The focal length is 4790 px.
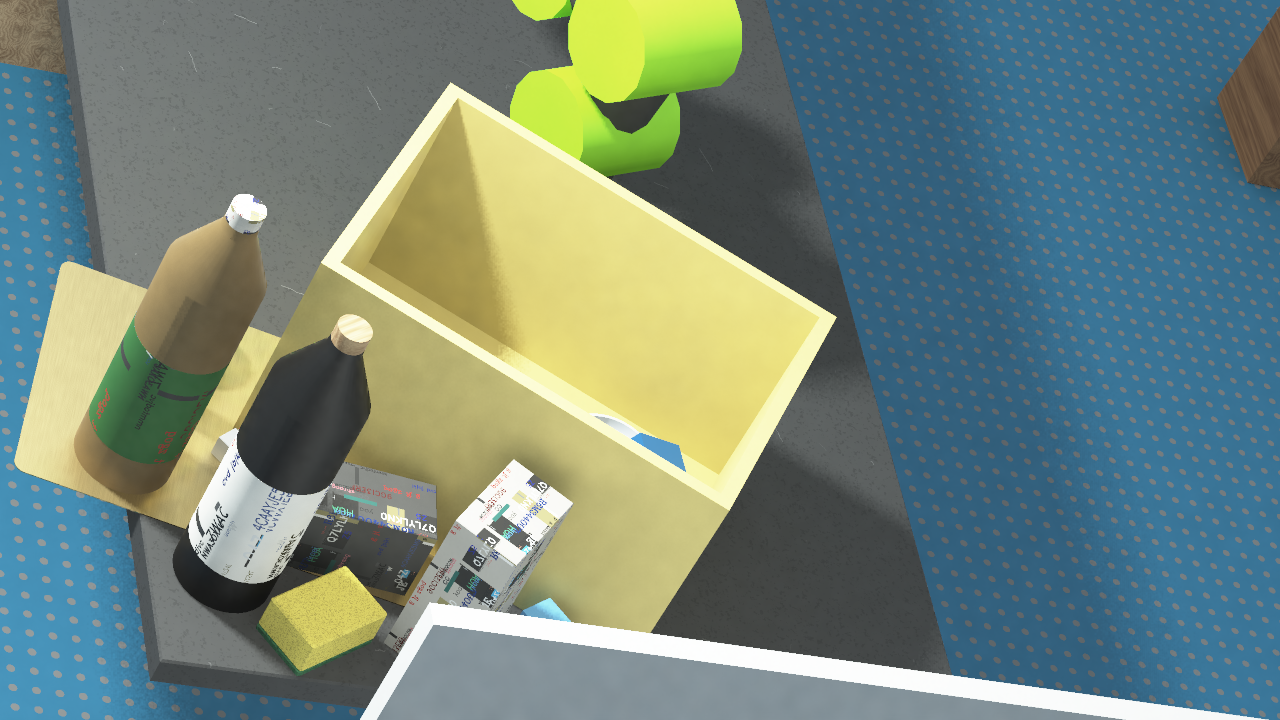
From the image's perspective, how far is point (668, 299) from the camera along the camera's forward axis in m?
4.27

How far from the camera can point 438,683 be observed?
135.45 inches

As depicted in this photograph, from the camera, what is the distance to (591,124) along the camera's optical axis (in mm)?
4303

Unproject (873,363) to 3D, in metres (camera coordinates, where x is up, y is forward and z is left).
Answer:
(-0.004, 6.064, -0.296)

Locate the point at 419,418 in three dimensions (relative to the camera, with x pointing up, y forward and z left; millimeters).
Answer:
(-50, 4067, 187)

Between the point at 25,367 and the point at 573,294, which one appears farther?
the point at 25,367

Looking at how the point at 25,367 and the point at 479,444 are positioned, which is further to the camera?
the point at 25,367

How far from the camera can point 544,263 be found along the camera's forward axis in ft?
14.11

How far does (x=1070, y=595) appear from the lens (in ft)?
19.41

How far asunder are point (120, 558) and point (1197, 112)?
2055 millimetres

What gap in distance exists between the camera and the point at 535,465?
4052 millimetres

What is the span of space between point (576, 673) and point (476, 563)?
512 millimetres

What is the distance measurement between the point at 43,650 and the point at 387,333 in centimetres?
125.8

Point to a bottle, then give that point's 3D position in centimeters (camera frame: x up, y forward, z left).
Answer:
(276, 471), at (-9.1, 388.6, 29.5)

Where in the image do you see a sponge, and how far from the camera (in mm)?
(321, 621), 3984 mm

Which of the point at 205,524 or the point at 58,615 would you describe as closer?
the point at 205,524

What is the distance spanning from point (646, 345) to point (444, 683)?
91.6cm

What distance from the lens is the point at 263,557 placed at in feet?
12.98

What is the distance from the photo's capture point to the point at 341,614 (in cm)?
399.9
